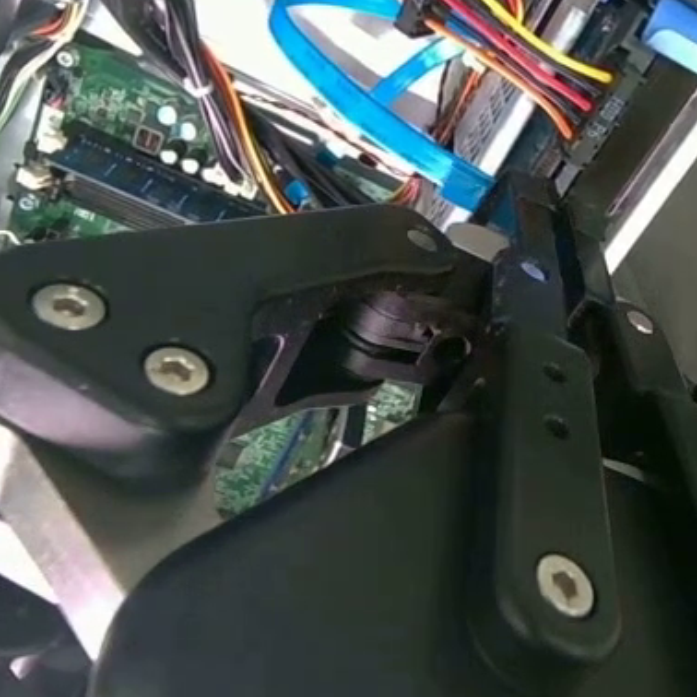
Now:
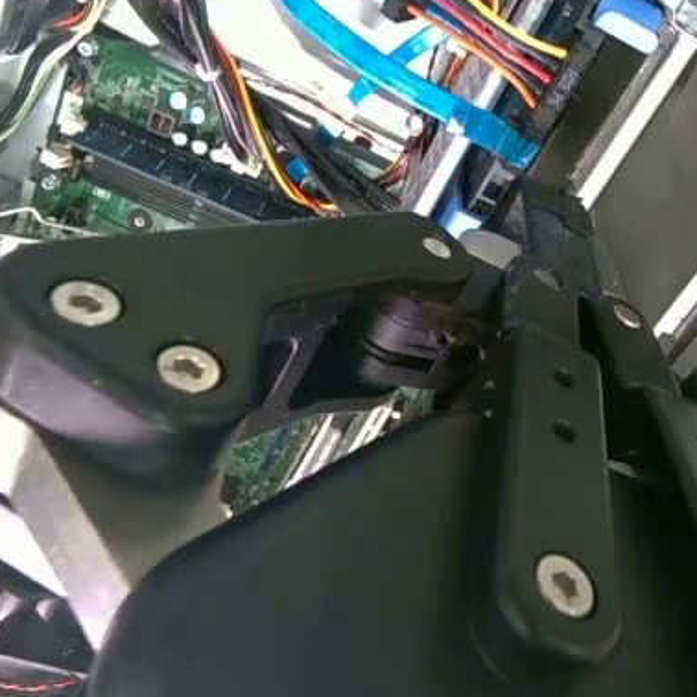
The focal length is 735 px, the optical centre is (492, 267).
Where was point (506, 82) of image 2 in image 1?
[536, 107]
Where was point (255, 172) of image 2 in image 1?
[250, 193]
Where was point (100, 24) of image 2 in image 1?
[81, 32]
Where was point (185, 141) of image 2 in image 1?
[174, 158]
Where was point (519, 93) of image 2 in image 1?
[552, 121]
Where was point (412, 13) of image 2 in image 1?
[429, 28]
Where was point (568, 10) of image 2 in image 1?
[609, 24]
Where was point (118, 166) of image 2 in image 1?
[102, 187]
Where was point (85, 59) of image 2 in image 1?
[65, 70]
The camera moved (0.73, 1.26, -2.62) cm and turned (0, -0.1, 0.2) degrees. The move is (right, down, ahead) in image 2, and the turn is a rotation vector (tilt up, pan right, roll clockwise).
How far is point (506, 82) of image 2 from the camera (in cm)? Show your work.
Same point in image 1: (536, 107)
Lens distortion: small
With the camera's turn undone = (536, 107) rotated by (0, 0.1, -0.2) degrees = (537, 107)
Parallax in x = 537 - 506 = 31 px
Pixels from centre = 537 - 492 = 45 px
Depth = (focal length × move right - pixels from centre × move ahead) / parallax = (735 × 0.73 - 45 × (-2.62)) / 31 = (536.55 - (-117.9)) / 31 = 654.45 / 31 = 21.1 cm
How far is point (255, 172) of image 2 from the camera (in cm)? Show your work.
Same point in image 1: (250, 193)
Lens distortion: small
With the camera's turn undone = (250, 193) rotated by (0, 0.1, -0.2) degrees = (251, 194)
Parallax in y = 194 - 172 = 22 px
Pixels from centre = 194 - 267 = -73 px
Depth = (focal length × move down - pixels from centre × move ahead) / parallax = (735 × 1.26 - (-73) × (-2.62)) / 22 = (926.1 - 191.26) / 22 = 734.84 / 22 = 33.4 cm
